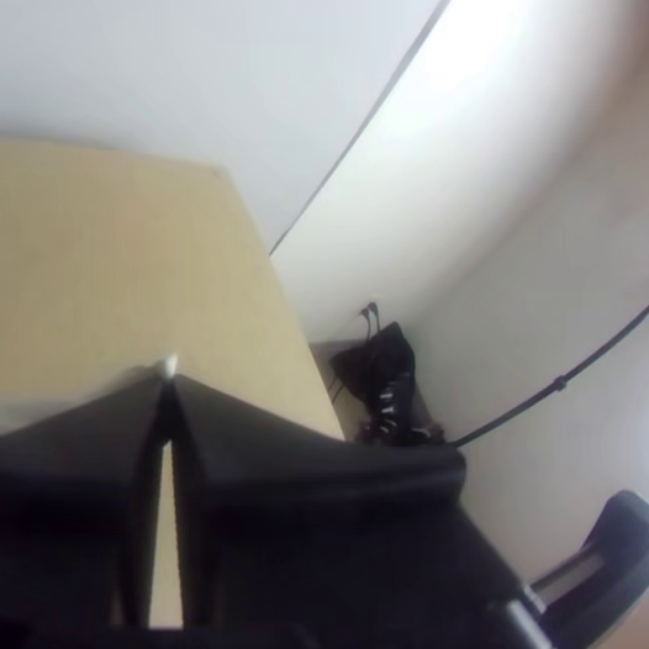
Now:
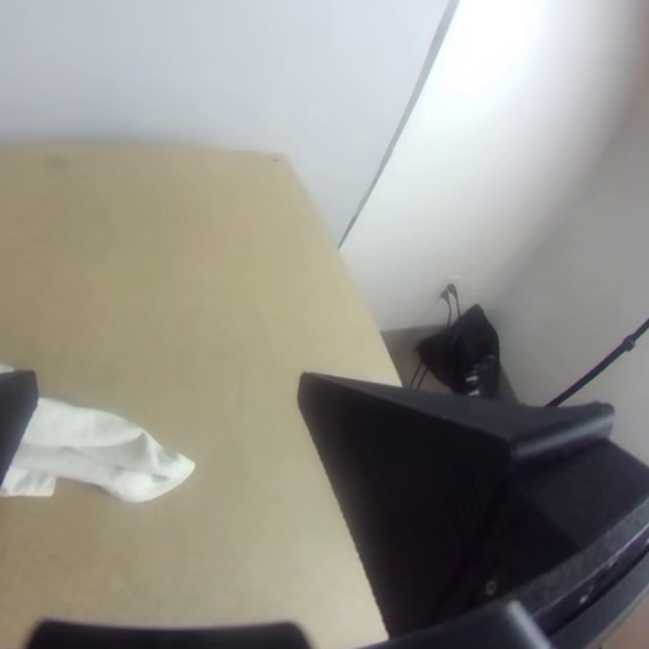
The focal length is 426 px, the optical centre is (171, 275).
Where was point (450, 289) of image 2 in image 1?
[371, 307]
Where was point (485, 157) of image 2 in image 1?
[429, 183]
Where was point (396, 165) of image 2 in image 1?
[337, 183]
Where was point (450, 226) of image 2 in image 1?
[382, 247]
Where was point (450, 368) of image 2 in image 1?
[366, 385]
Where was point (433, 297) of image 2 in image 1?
[353, 313]
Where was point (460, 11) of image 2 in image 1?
[435, 36]
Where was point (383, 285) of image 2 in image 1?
[304, 299]
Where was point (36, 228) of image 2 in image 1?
out of view
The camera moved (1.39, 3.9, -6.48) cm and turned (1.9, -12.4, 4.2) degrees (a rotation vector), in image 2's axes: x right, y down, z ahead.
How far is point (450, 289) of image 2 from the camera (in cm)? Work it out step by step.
In image 1: (371, 307)
Lens distortion: too large to triangulate
Depth ~ 118.2 cm
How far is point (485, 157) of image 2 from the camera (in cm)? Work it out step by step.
In image 1: (429, 183)
Lens distortion: too large to triangulate
Depth ~ 76.9 cm
